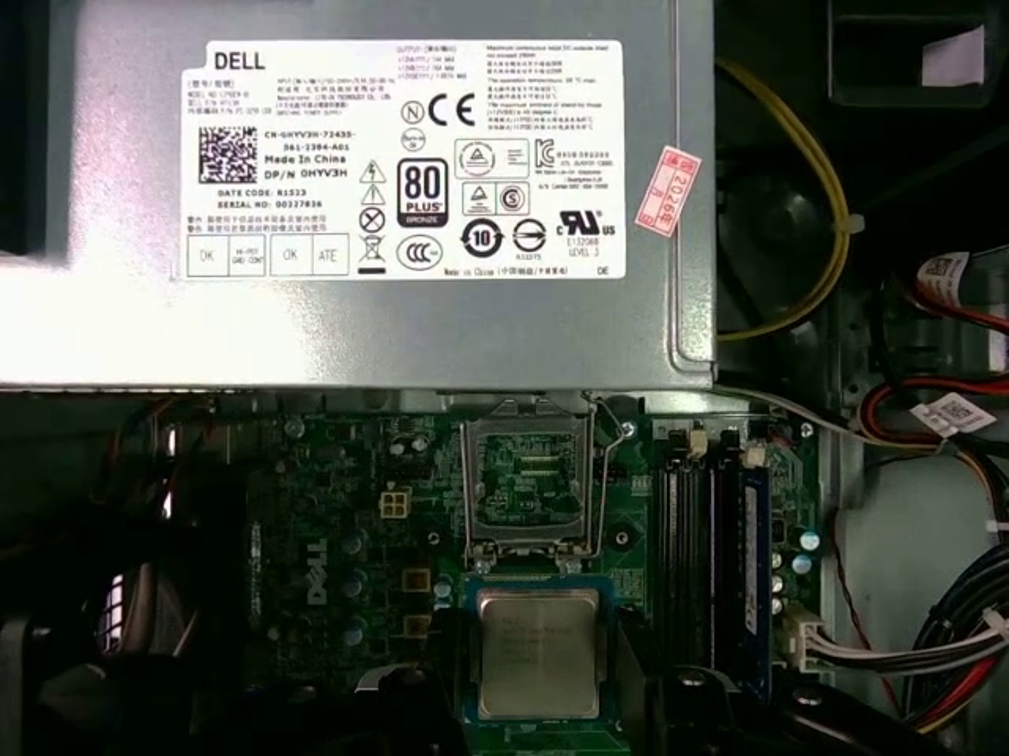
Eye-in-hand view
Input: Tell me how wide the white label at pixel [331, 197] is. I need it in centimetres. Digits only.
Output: 4.2
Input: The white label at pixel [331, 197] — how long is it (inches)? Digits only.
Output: 3.1
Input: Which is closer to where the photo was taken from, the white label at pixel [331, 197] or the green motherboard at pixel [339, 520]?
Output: white label
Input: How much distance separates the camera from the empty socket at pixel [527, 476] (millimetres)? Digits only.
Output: 251
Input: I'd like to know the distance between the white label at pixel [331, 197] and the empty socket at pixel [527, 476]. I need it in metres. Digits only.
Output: 0.163
